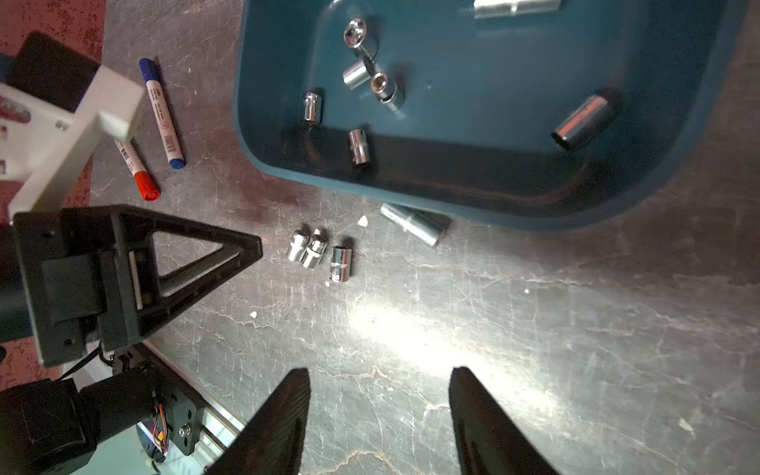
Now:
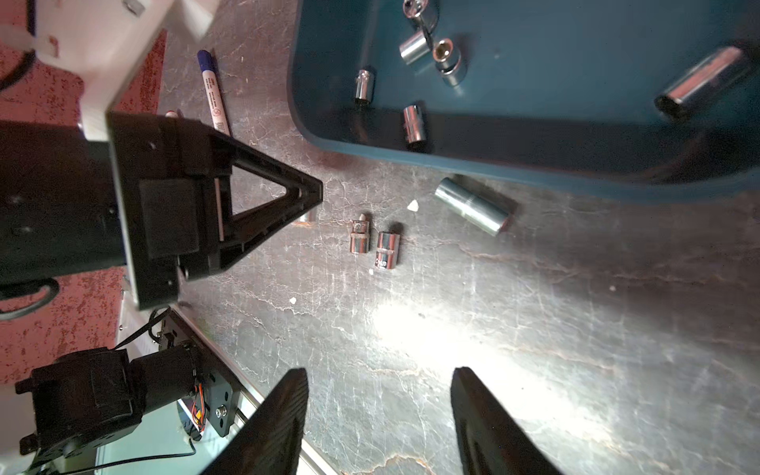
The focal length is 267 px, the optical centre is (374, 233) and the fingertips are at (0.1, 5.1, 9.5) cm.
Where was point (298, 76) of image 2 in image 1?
[243, 100]
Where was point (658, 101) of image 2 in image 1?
[552, 136]
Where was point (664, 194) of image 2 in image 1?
[558, 224]
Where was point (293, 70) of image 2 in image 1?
[238, 93]
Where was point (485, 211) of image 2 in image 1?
[423, 227]
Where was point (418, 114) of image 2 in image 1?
[363, 138]
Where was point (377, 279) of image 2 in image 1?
[333, 290]
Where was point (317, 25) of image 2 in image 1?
[261, 52]
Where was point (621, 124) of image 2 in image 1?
[528, 153]
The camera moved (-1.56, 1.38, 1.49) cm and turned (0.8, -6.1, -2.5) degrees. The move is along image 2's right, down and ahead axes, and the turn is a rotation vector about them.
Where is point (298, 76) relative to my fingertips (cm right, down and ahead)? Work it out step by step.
Match in image 1: (243, 100)
Lens distortion: small
Corrected for the turn = (243, 100) rotated by (-0.8, 6.1, 2.5) degrees = (283, 106)
Parallax in y = 106 - 76 = 30 px
Pixels from centre = 106 - 233 = -127 px
Depth = (focal length * move down - pixels from centre * move ahead) / parallax = (267 * 1.38 - (-127) * 1.49) / 30 = (368.46 - (-189.23)) / 30 = 557.69 / 30 = 18.6 cm
Right of the camera ≈ -5.3 cm
Down from the camera ≈ -10.2 cm
From the fingertips = (right, down, depth) - fingertips = (-5.3, -10.2, 18.6) - (0.1, 5.1, 9.5) = (-5.4, -15.3, 9.1) cm
Between the fingers? no
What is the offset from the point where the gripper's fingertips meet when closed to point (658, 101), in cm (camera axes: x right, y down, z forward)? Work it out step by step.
Match in image 1: (552, 136)
Lens distortion: small
Corrected for the turn = (552, 136) rotated by (-0.8, 6.1, 2.5) degrees = (600, 141)
Parallax in x = 600 - 658 = -58 px
Pixels from centre = 600 - 374 = 226 px
Depth = (focal length * move right - pixels from centre * move ahead) / parallax = (267 * (-1.56) - 226 * 1.49) / (-58) = (-416.52 - 336.74) / (-58) = -753.26 / (-58) = 13.0 cm
Right of the camera ≈ 13.9 cm
Down from the camera ≈ -6.0 cm
From the fingertips = (right, down, depth) - fingertips = (13.9, -6.0, 13.0) - (0.1, 5.1, 9.5) = (13.8, -11.1, 3.5) cm
Between the fingers? no
